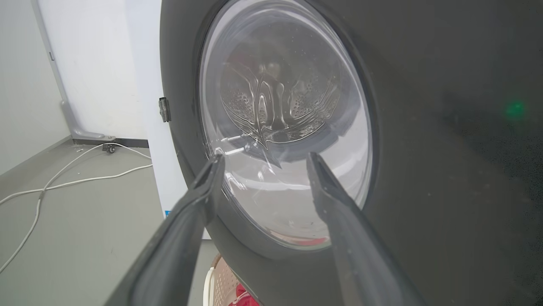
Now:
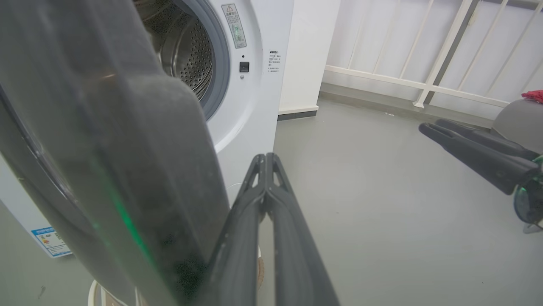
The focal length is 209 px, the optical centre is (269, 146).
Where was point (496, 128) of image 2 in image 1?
out of view
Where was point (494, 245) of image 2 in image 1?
out of view
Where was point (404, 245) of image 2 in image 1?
out of view
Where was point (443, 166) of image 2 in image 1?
out of view
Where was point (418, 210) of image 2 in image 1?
out of view
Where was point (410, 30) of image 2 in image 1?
out of view
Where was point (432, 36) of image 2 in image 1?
out of view
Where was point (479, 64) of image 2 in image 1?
out of view
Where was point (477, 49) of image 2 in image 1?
out of view
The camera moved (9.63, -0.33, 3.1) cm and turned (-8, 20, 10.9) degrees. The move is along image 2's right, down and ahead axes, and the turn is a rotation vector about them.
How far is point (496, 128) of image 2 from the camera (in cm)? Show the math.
Same point in image 1: out of view, so can't triangulate
Estimated depth ≈ 119.7 cm
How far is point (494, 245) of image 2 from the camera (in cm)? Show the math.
Same point in image 1: out of view, so can't triangulate
Estimated depth ≈ 68.1 cm
